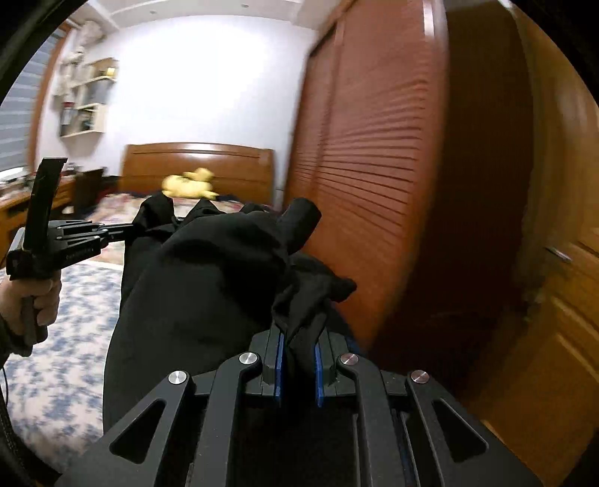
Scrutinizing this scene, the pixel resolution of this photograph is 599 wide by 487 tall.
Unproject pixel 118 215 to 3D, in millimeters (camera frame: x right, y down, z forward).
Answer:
(-1256, -282, 1316)

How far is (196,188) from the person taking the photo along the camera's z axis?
1663 mm

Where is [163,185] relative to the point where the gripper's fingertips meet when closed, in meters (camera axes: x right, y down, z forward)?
(-1.080, -0.601, 1.534)

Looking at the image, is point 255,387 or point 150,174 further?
point 150,174

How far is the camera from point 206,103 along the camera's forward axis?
1566 millimetres

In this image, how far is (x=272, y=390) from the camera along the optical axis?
0.07 metres

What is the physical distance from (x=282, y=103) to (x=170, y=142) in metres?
0.99

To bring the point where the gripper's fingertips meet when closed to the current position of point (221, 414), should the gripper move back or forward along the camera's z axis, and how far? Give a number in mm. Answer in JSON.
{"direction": "back", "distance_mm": 78}

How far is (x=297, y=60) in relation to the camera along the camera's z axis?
1.56 meters

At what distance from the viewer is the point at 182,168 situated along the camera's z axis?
5.531 feet

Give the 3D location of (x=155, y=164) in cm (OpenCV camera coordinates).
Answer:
(-116.3, -75.8, 162.3)

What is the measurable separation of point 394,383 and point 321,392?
25 mm

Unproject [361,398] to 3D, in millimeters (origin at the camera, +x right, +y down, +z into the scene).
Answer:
(20, 42, 59)

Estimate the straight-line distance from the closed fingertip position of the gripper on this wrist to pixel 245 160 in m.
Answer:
1.89

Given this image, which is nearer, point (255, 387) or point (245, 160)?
point (255, 387)

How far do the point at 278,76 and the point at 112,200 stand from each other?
1756mm

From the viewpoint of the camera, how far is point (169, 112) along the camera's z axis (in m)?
1.51

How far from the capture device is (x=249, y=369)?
73mm

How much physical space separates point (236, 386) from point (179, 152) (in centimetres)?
204.4

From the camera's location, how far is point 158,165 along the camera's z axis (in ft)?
5.35

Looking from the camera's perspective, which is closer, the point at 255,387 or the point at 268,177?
the point at 255,387

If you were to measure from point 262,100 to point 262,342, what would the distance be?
206.7 cm

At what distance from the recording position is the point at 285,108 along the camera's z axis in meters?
1.72

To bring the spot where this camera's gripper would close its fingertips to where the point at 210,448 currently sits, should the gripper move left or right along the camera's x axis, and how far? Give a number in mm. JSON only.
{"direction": "left", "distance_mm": 21}

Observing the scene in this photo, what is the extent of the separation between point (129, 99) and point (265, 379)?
2.40m
